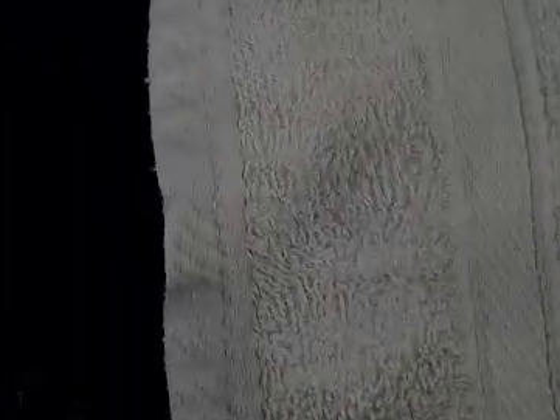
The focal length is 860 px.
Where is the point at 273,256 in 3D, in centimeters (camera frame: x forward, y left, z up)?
(18.3, 0.1, -1.0)

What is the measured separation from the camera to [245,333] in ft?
0.58

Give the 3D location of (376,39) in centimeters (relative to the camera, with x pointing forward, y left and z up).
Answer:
(19.7, -2.3, 4.0)

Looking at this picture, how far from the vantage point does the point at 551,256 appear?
186mm

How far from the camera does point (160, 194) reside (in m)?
0.19

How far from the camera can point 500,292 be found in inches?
7.24

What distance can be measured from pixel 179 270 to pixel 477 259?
0.07 metres

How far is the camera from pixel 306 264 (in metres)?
0.18

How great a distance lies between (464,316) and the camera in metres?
0.18

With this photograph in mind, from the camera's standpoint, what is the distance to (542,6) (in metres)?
0.20

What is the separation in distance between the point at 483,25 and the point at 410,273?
64 millimetres

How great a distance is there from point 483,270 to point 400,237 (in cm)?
2.0

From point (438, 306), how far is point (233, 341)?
45mm

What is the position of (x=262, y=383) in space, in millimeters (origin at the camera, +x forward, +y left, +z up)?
(176, 3, -36)

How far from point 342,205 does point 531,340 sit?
0.172 feet

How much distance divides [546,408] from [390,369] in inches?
1.48

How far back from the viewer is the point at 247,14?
197 millimetres

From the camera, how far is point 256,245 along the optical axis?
7.22 inches
